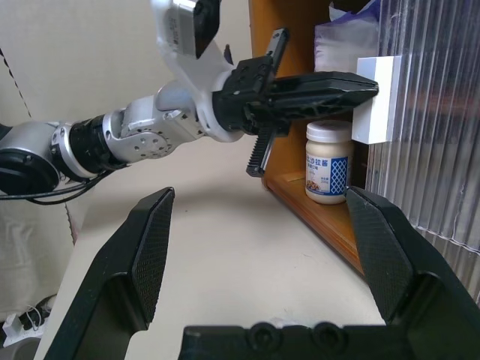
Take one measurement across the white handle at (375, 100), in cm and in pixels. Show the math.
Real span ≈ 5.4 cm
Endpoints: (372, 143), (379, 56)
Span in pixels = √((379 − 372)² + (143 − 56)²) = 87 px
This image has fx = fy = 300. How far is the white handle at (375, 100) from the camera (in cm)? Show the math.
Distance = focal length × real span ÷ span in pixels = 300 × 5.4 ÷ 87 = 18.6 cm
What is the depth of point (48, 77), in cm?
83.1
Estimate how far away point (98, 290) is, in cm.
6.3
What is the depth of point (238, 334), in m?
0.061
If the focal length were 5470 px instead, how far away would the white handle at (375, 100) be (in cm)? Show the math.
Distance = focal length × real span ÷ span in pixels = 5470 × 5.4 ÷ 87 = 339.5 cm
